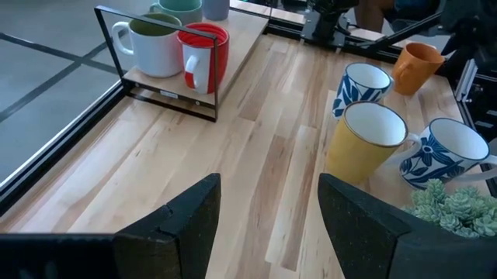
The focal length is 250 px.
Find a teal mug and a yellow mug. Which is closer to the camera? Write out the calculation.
Teal mug: pixel (190, 12), depth ~ 48.7 cm
Yellow mug: pixel (371, 132), depth ~ 38.9 cm
Comparison: 38.9 < 48.7
Closer to the camera: yellow mug
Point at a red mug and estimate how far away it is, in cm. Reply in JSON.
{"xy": [197, 45], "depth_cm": 40.3}
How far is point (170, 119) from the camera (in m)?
0.49
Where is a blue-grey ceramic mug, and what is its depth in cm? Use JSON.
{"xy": [366, 84], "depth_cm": 47.5}
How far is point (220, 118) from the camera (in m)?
0.51
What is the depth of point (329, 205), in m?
0.09
